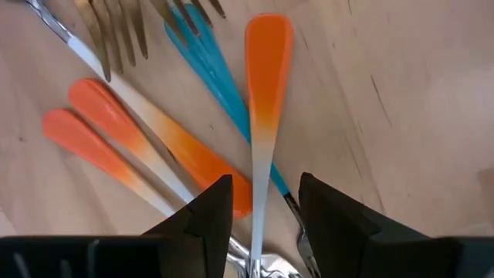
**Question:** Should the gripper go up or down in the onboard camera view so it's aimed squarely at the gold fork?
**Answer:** Up.

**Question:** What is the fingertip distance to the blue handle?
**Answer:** 0.065 m.

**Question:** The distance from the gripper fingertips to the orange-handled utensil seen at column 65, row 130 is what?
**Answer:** 0.099 m.

